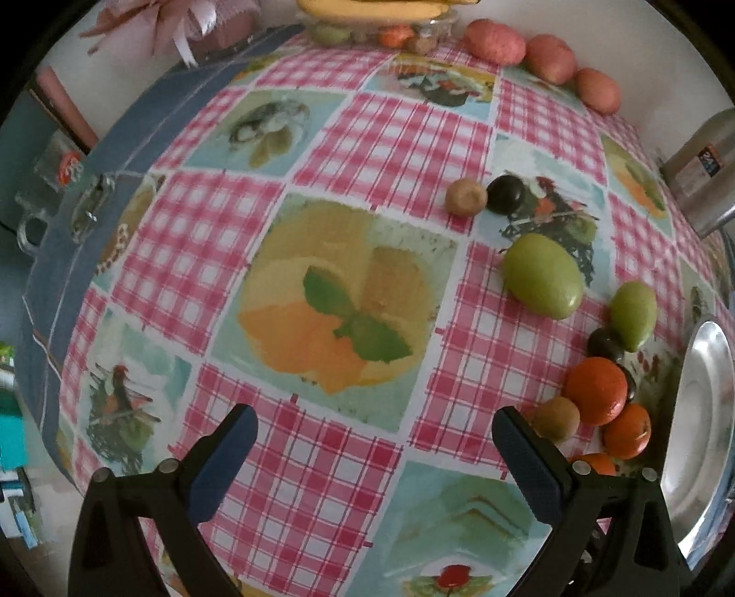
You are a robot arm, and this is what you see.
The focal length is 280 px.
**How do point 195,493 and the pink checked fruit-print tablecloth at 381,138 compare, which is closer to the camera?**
Point 195,493

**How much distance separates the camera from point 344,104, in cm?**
18.9cm

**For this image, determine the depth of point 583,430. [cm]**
13.5cm

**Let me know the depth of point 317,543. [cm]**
12.0cm

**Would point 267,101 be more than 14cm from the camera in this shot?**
Yes

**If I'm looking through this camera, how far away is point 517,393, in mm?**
141mm

